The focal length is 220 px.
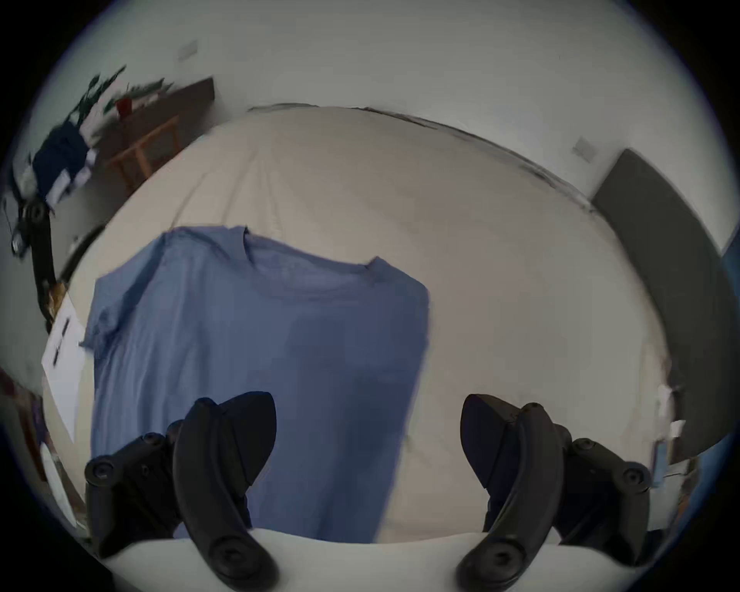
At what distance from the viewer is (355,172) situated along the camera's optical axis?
38.4 centimetres

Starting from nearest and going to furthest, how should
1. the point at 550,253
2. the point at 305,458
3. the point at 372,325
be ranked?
the point at 305,458 → the point at 372,325 → the point at 550,253

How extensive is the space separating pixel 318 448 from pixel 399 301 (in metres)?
0.171

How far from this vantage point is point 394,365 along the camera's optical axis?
204 millimetres

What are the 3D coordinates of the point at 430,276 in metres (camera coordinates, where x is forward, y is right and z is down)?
(0.268, 0.076, -0.025)

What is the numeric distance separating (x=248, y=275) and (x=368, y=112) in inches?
34.67

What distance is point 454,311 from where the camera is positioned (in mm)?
246

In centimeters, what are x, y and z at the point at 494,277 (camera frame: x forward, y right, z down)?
(28.3, 17.9, -2.8)

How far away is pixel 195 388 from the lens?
165 mm

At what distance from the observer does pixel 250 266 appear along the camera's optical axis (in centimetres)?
24.4

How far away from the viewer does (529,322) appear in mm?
250

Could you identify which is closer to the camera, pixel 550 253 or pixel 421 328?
pixel 421 328

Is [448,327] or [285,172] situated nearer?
[448,327]

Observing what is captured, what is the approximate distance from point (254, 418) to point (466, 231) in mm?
365

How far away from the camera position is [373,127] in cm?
57.0

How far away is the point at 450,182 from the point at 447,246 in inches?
8.52

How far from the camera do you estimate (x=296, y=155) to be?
1.347ft

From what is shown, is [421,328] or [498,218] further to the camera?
[498,218]

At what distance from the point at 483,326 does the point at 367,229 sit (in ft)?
0.656

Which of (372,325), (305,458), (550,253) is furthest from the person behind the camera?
(550,253)

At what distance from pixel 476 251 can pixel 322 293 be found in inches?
9.31

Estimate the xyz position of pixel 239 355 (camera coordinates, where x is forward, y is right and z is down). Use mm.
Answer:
(192, -132, 59)

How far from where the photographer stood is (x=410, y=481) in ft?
0.485
